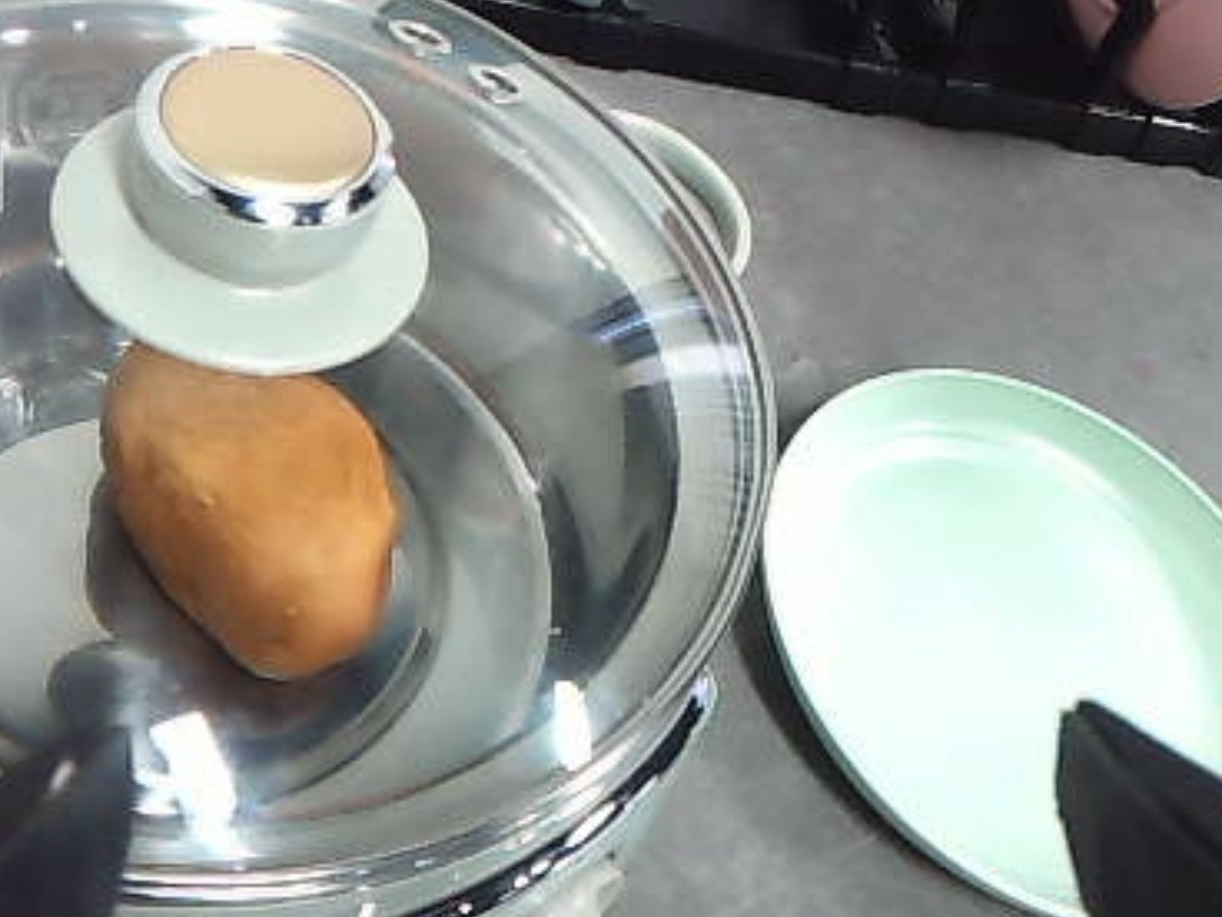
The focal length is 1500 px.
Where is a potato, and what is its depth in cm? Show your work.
Position in the image: (254, 496)
Endpoints: (115, 495), (392, 546)
Size in pixels = sqrt((392 - 115)^2 + (546 - 495)^2) = 282 px
Real size ≈ 6.7 cm
Depth = focal length * real size / size in pixels = 1500 * 6.7 / 282 = 35.6 cm
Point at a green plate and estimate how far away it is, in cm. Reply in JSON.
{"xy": [991, 563], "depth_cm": 54.1}
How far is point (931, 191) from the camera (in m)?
0.66
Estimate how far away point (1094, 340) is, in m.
0.64
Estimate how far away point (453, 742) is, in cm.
37.3
